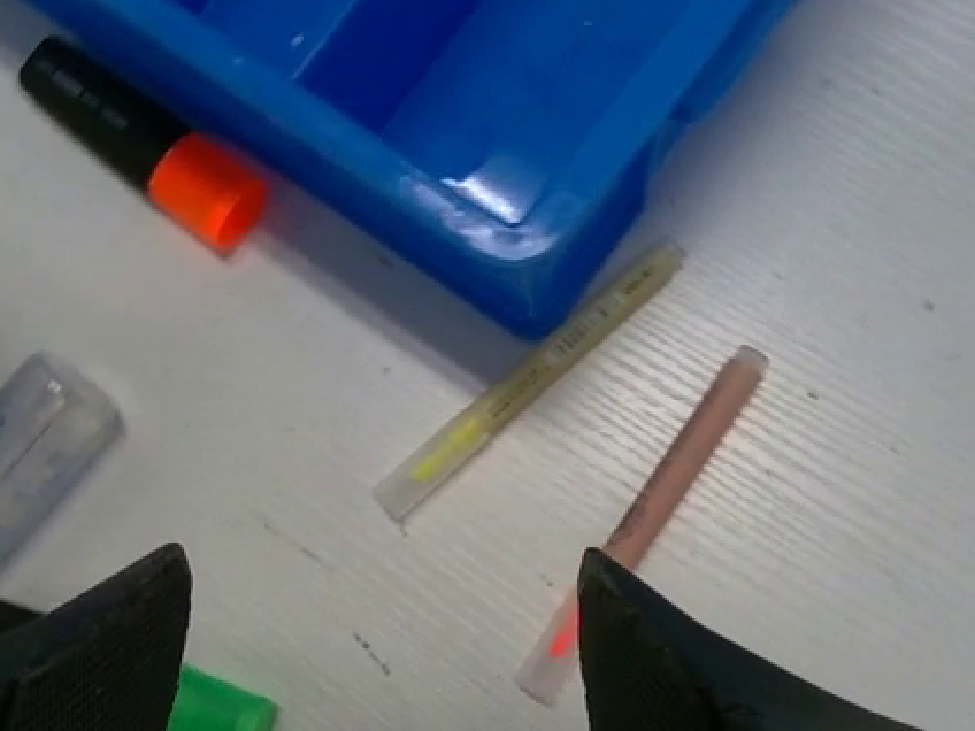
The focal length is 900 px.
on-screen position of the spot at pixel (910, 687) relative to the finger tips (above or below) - Below.
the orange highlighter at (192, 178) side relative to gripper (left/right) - Left.
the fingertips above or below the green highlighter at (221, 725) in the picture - Above.
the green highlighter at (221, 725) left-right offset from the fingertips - 0.05m left.
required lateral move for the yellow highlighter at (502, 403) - Right.
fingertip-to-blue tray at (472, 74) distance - 0.20m.
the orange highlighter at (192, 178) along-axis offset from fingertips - 0.18m.
